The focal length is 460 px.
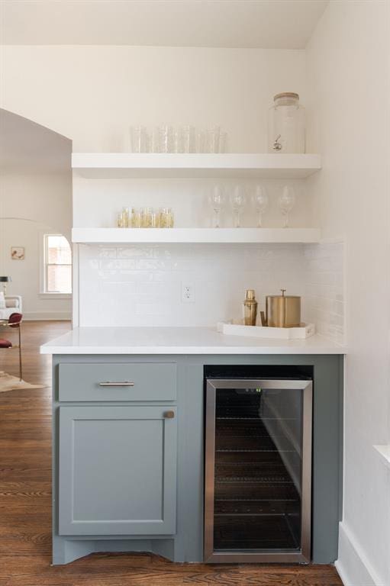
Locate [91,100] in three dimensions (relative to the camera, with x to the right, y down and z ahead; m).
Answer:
(-0.57, -1.06, 2.55)

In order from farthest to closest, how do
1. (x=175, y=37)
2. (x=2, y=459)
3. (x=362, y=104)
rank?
(x=2, y=459), (x=175, y=37), (x=362, y=104)

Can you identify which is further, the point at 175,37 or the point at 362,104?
the point at 175,37

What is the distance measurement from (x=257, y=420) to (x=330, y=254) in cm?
83

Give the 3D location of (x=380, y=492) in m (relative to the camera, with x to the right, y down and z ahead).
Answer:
(0.63, 0.68, 1.58)

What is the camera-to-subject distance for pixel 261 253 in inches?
101

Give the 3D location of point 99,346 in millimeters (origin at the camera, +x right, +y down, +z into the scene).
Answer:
(-389, 216, 1889)

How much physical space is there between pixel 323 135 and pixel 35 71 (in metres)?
1.59

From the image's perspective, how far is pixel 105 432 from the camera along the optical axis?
1910mm

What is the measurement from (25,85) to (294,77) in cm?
148

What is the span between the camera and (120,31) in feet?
7.82

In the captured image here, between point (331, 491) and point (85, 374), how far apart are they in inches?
44.6

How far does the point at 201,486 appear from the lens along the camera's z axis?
6.32ft

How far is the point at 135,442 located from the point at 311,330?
3.24ft

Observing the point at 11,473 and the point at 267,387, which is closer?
the point at 267,387

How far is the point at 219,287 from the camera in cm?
256

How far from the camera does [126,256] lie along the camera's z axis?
2553 mm

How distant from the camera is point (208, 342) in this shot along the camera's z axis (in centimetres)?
201

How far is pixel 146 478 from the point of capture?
192 centimetres

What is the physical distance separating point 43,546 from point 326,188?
211cm

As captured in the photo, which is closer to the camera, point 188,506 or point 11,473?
point 188,506

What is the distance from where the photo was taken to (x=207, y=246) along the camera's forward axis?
254 centimetres

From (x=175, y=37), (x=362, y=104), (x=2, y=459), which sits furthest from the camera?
(x=2, y=459)
